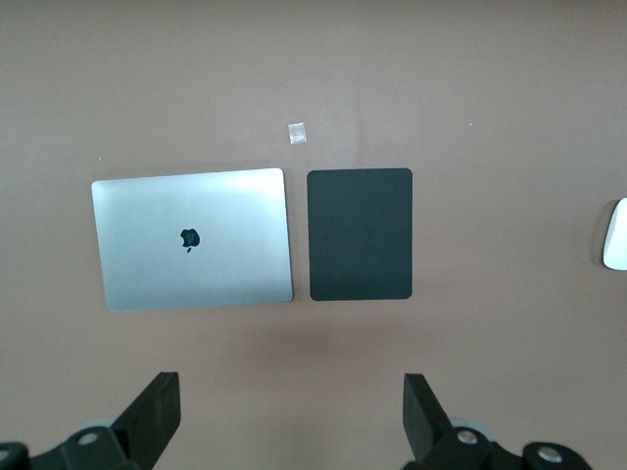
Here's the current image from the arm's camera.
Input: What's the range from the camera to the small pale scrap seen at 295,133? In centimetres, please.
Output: Maybe 58.3 cm.
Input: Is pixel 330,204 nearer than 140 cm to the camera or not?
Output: Yep.
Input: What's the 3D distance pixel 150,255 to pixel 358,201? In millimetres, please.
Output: About 341 mm apart.
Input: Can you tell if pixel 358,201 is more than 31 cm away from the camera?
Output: Yep.
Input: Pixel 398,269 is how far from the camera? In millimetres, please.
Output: Pixel 398,269 sits about 604 mm away.
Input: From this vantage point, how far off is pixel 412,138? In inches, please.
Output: Close to 22.8 in.
